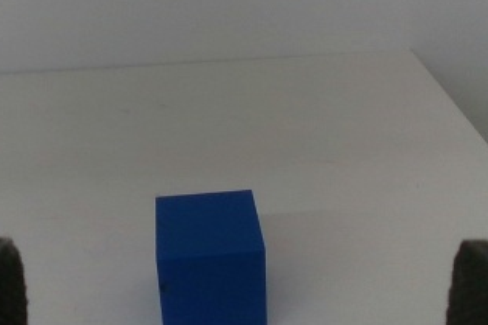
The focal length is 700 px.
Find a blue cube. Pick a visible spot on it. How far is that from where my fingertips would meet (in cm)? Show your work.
Where the fingertips would meet: at (235, 291), depth ≈ 11.9 cm
Blue cube: at (210, 262), depth ≈ 31.4 cm
Forward = object depth - fingertip depth = 31.4 - 11.9 = 19.5 cm
Right of the fingertips ≈ 0.1 cm
Down from the fingertips ≈ 4.0 cm
Straight-line distance = √(forward² + right² + down²) = √(19.5² + 0.1² + 4.0²) = 19.9 cm
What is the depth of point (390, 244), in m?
0.393
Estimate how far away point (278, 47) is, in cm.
65.6
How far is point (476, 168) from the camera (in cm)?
46.4
